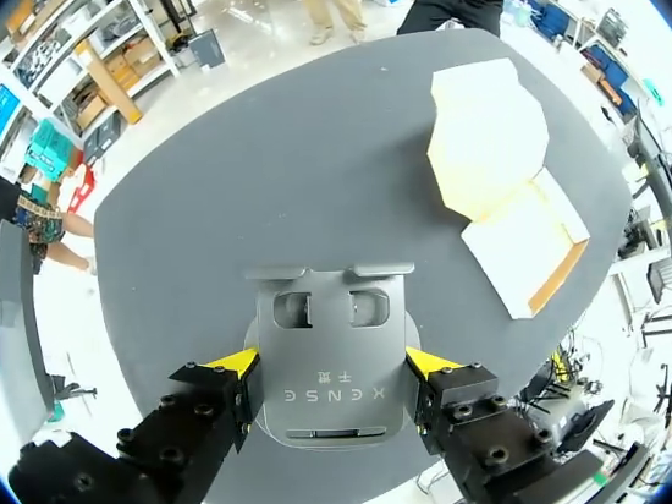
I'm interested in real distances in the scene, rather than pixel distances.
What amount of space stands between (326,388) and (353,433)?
1.06 inches

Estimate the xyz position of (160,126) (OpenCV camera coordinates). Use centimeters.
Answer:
(-129.8, -93.8, 142.6)

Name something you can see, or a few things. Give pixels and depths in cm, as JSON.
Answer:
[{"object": "metal phone stand", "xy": [330, 337], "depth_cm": 9.6}]

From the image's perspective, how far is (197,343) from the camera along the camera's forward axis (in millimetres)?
297

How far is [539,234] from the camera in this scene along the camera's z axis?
30.7 centimetres

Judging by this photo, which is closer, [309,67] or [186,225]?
[186,225]

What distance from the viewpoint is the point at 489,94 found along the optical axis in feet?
0.760

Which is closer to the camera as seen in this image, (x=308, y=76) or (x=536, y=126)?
(x=536, y=126)

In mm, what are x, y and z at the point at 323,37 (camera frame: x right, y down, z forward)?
(-98, -1708, 1528)

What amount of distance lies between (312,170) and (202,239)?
18.5 cm

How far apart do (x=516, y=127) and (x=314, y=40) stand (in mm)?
2007

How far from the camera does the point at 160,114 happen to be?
1.465 metres

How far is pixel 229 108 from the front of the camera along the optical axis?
0.400 metres

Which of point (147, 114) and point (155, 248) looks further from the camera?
point (147, 114)

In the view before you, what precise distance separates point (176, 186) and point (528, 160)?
55.1cm

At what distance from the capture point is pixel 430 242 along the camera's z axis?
31.6 centimetres

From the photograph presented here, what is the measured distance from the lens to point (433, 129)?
361 mm

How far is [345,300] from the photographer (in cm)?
10.0
